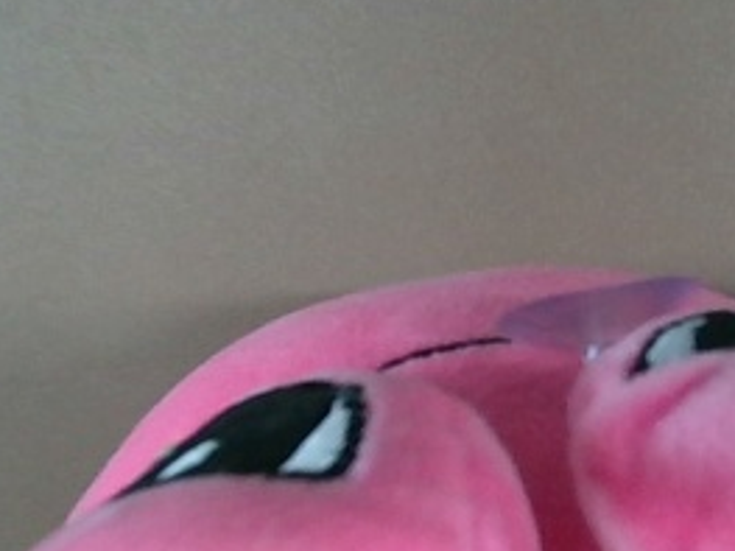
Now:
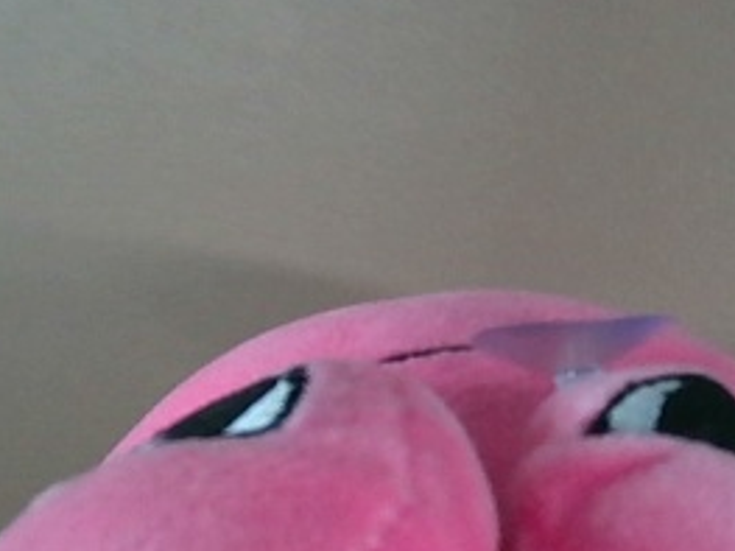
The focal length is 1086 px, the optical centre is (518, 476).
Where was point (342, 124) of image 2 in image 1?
[273, 49]
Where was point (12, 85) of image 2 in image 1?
out of view
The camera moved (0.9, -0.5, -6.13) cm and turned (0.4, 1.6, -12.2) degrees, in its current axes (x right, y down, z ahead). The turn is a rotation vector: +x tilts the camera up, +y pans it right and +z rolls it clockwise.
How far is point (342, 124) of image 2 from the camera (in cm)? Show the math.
Match in image 1: (273, 49)
Lens distortion: small
With the camera's turn undone = (273, 49) rotated by (-0.4, -1.6, 12.2) degrees = (337, 10)
Shift in y = 10 − 124 = -114 px
Pixels from centre = 10 − 476 = -466 px
Depth = (focal length × move down − pixels from centre × move ahead) / shift = (1086 × (-0.5) − (-466) × (-6.13)) / (-114) = (-543 − 2856.58) / (-114) = -3399.58 / (-114) = 29.8 cm
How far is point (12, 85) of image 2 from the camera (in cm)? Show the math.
Match in image 1: out of view, so can't triangulate
Depth ≈ 29.2 cm
